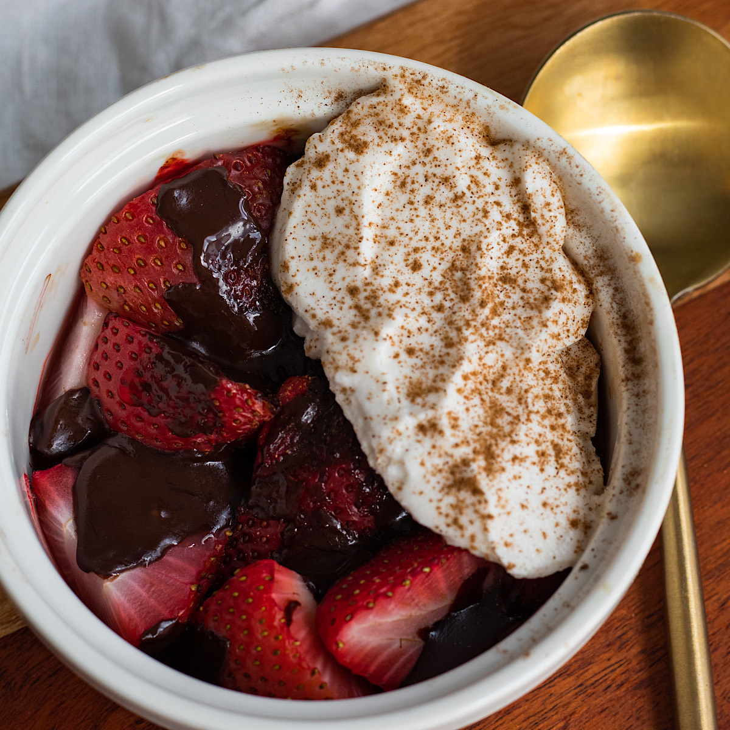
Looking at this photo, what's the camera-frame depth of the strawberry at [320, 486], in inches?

6 inches.

